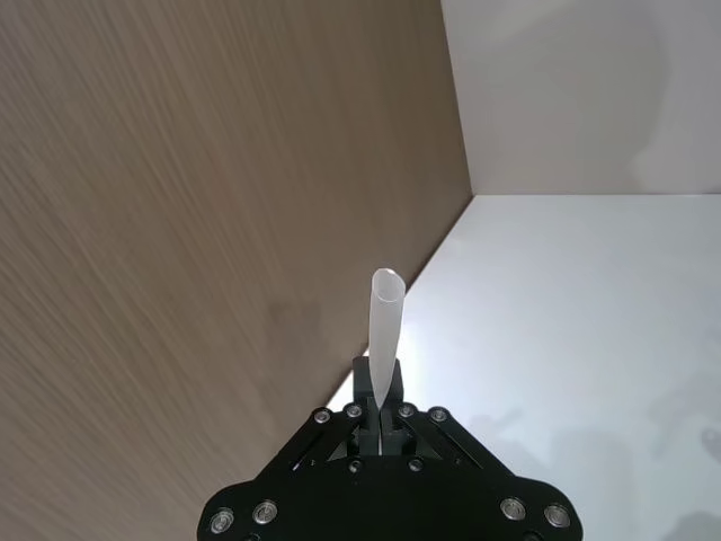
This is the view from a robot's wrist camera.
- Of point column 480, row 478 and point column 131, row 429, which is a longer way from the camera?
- point column 131, row 429
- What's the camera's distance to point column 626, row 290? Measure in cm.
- around 49.7 centimetres
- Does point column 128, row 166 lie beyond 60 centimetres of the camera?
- no
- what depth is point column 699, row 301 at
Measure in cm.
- around 45.5 centimetres
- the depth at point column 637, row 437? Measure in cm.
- around 35.8 centimetres
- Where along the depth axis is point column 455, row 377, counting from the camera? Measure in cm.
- around 46.7 centimetres
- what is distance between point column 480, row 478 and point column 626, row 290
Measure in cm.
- around 48.0 centimetres
